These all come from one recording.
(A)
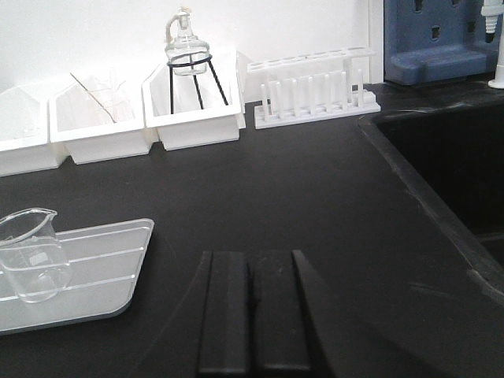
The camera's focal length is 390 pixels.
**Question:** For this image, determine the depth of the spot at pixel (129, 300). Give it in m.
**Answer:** about 0.349 m

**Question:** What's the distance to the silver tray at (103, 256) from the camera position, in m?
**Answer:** about 0.414 m

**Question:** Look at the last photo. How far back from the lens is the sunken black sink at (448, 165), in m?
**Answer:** about 0.673 m

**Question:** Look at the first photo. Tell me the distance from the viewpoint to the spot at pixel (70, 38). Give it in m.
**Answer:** about 0.782 m

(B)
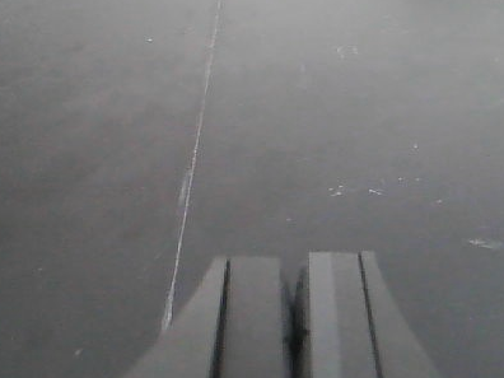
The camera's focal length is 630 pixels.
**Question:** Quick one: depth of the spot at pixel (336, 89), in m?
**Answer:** about 0.418 m

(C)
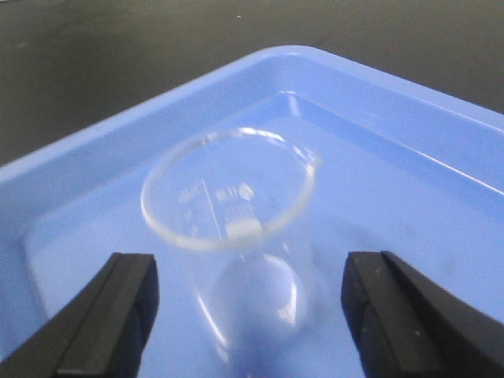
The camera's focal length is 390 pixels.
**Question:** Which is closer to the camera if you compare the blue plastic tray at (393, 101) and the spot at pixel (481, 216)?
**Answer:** the spot at pixel (481, 216)

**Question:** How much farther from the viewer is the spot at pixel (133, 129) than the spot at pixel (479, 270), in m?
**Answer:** about 0.073 m

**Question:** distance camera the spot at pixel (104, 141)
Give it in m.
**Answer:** about 0.247 m

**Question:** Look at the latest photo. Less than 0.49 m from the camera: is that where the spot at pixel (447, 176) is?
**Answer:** yep

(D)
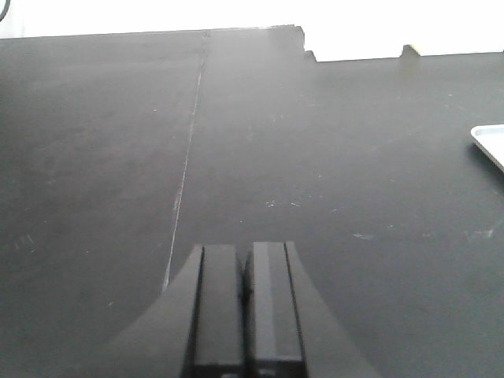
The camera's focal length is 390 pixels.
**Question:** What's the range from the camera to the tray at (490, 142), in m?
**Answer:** about 0.393 m

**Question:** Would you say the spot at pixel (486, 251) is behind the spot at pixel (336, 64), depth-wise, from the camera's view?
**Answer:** nope

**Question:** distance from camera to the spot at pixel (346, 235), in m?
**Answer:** about 0.306 m

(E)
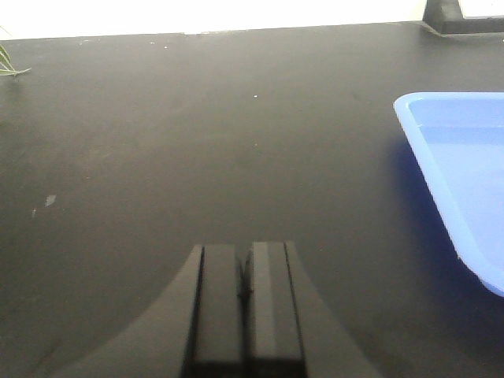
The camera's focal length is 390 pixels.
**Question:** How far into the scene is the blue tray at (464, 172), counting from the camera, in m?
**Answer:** about 0.352 m

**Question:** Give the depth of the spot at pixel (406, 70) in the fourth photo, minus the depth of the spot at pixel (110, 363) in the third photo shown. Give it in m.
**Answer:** 0.490 m

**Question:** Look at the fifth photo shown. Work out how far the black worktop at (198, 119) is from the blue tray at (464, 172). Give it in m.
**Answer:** about 0.283 m

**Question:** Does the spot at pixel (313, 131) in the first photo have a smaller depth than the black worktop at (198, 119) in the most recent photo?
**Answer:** nope

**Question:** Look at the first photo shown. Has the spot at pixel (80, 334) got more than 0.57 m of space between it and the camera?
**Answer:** nope

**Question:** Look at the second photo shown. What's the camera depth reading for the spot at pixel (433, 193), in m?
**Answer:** about 0.332 m

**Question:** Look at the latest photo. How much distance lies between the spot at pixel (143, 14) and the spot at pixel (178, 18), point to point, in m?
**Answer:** about 0.064 m

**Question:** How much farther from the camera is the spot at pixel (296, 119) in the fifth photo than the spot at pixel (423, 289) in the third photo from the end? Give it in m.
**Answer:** 0.366 m

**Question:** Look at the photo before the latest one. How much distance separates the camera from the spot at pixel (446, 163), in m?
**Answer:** about 0.376 m

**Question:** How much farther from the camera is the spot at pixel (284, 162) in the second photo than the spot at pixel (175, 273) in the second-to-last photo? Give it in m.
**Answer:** 0.080 m

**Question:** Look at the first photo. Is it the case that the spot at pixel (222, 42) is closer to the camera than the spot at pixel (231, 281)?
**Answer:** nope

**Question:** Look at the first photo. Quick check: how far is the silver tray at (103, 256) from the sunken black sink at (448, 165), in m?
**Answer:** about 0.567 m

